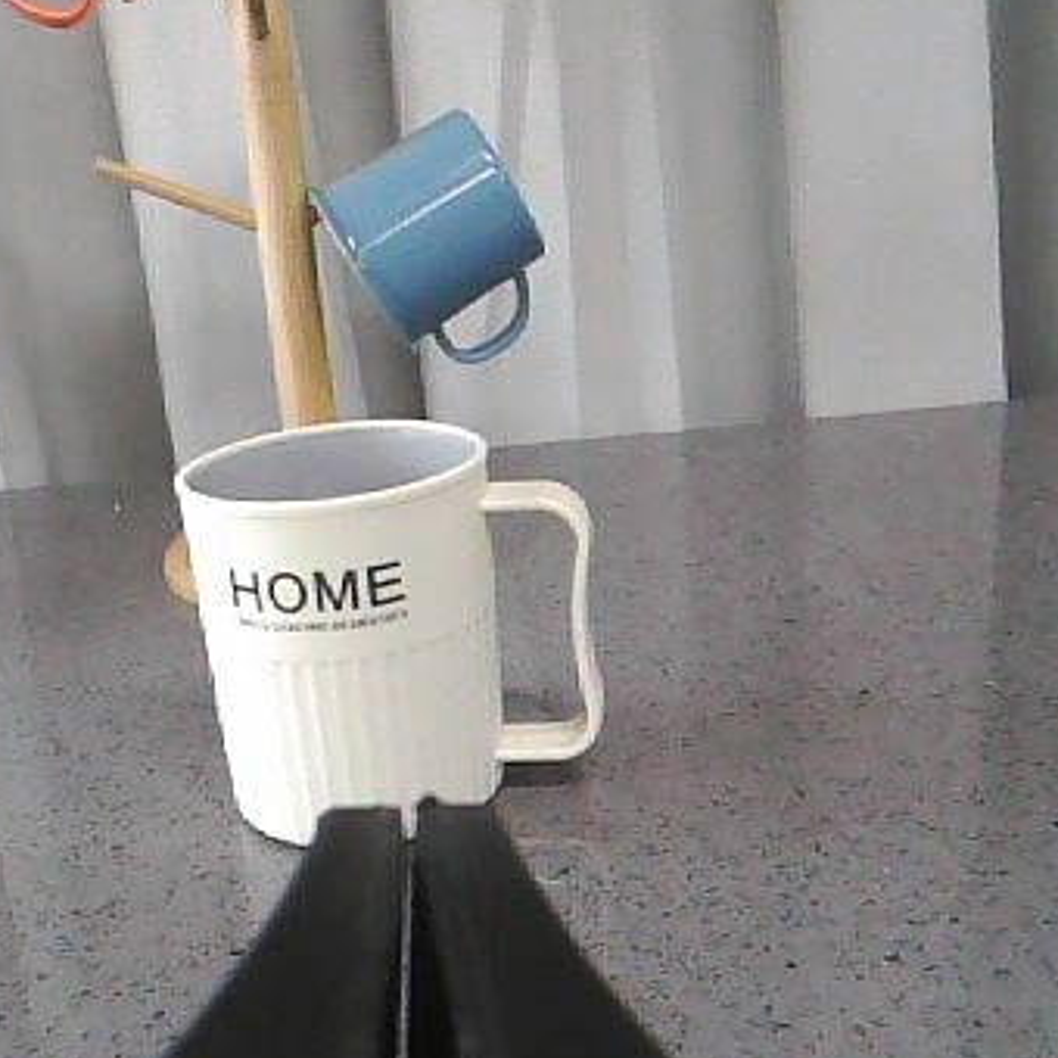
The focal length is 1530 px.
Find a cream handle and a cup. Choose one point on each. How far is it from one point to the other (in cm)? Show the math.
Cream handle: at (518, 496), depth ~ 39.4 cm
Cup: at (434, 225), depth ~ 56.9 cm
Offset in the image plane ~ 10.8 cm
Depth offset = 56.9 - 39.4 = 17.5 cm
Straight-line distance = sqrt(offset in the image plane**2 + depth offset**2) = sqrt(10.8**2 + 17.5**2) = 20.6 cm
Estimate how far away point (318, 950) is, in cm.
8.9
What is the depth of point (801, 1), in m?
0.69
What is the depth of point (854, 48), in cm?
69.3
